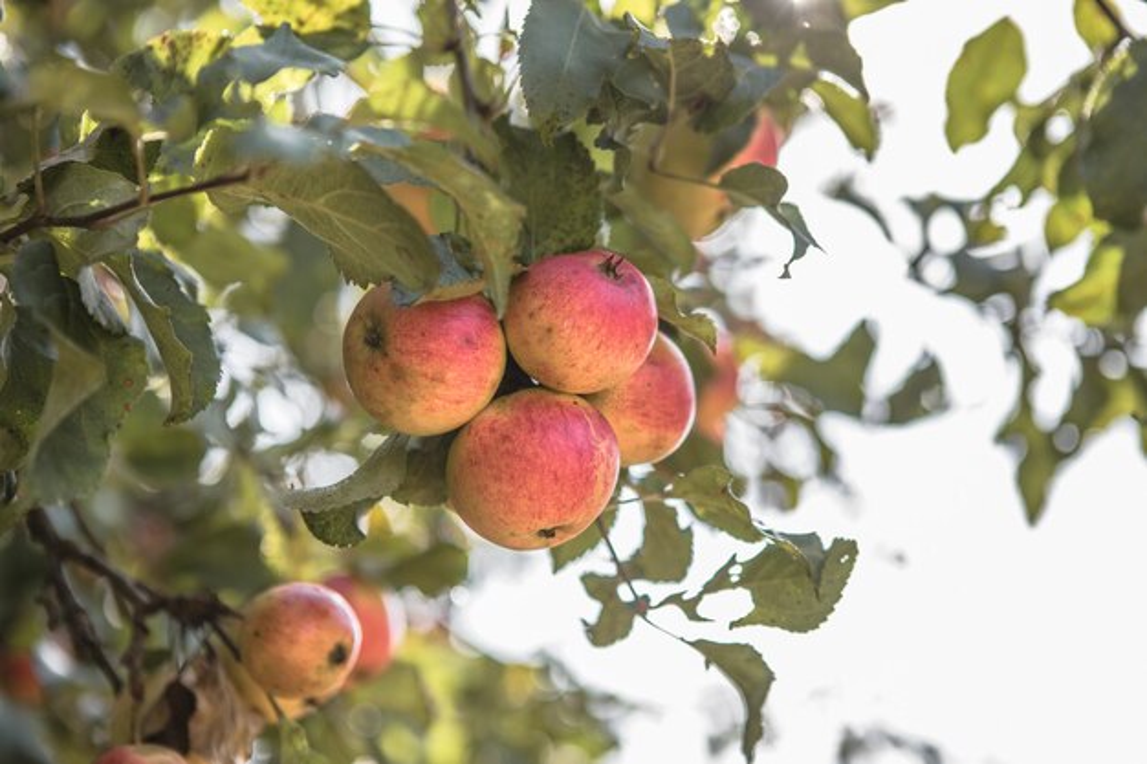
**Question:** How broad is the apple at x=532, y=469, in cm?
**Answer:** approx. 6.9 centimeters

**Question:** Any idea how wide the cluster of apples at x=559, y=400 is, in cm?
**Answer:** approx. 13.6 centimeters

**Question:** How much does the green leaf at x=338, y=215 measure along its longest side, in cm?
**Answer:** approx. 9.6 centimeters

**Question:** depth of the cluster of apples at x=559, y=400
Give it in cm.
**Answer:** approx. 80.9 centimeters

